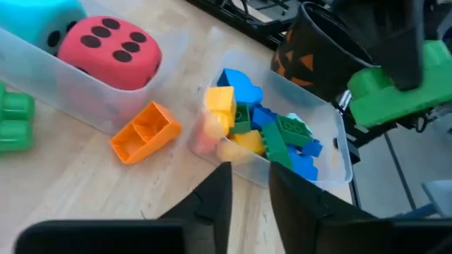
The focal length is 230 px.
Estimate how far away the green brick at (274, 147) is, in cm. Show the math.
True span ~ 2.5 cm
Endpoints: (265, 151), (285, 144)
Span in pixels = sqrt((285 - 265)**2 + (151 - 144)**2) = 21 px
Depth = focal length * true span / span in pixels = 230 * 2.5 / 21 = 27.4 cm
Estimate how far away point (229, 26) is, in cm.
53.5
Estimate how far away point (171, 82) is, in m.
0.343
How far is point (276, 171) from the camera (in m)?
0.092
